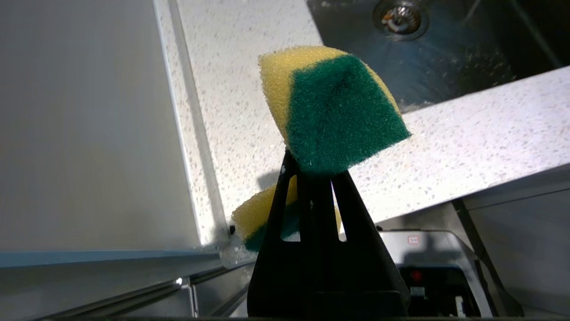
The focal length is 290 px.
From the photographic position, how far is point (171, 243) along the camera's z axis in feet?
0.61

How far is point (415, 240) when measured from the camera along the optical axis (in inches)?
37.29

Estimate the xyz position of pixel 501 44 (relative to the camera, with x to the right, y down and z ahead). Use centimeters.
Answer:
(45.0, -25.0, 59.2)

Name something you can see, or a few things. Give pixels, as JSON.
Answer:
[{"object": "yellow-and-green sponge", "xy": [331, 114]}]

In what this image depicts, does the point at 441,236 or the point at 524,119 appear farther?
the point at 441,236

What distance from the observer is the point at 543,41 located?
57.3 centimetres

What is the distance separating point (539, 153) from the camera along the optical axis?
29.6cm

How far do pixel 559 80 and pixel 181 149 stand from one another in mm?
415

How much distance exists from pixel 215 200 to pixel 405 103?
1.462ft

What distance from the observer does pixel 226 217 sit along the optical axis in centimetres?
28.3

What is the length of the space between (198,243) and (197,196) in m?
0.04

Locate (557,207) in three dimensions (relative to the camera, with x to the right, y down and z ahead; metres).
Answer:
(0.695, 0.109, 0.726)

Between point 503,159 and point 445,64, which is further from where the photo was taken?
point 445,64

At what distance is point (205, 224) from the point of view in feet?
0.79

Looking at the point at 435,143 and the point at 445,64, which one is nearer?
the point at 435,143

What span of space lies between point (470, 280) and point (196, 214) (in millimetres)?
968

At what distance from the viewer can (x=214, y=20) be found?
34.3 centimetres

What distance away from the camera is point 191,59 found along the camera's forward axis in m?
0.33
